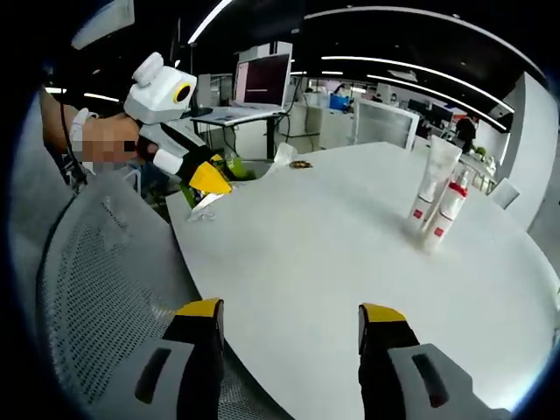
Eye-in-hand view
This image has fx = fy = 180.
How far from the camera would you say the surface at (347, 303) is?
199mm

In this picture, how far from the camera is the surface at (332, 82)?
4361mm

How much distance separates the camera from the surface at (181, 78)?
124mm

